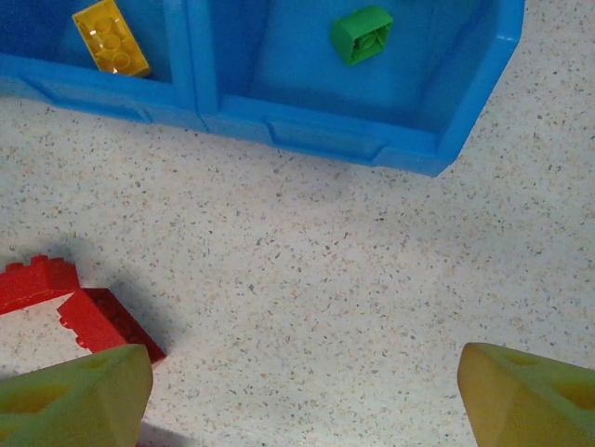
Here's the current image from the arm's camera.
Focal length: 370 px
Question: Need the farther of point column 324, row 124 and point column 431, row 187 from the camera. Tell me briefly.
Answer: Point column 431, row 187 is deeper.

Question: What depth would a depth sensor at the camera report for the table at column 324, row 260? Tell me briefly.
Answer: Depth: 25.2 cm.

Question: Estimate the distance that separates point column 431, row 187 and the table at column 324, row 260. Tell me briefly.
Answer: Best guess: 9.3 cm.

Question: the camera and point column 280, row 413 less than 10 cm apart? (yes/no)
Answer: No

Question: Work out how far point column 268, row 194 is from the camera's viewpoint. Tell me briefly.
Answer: It's about 26.1 cm away.

